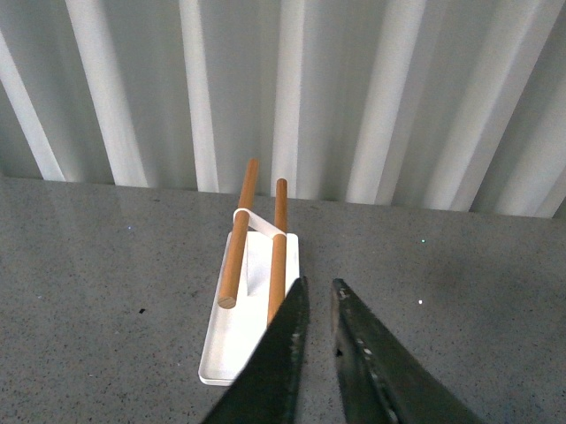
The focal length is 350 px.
**Question:** Camera distance of the point at [217, 253]?
**Answer:** The depth is 0.522 m.

**Question:** Between the point at [217, 253] and the point at [234, 243], how far is it?
**Answer:** It's about 0.215 m.

**Question:** How far is the point at [146, 174] from where the picture was taken?
**Answer:** The depth is 0.649 m.

**Question:** Distance from the point at [146, 174] to the point at [514, 246]?
**Answer:** About 0.654 m, straight-line.

**Question:** Tell me the distance from the viewpoint to the point at [233, 117].
**Answer:** That's 0.586 m.

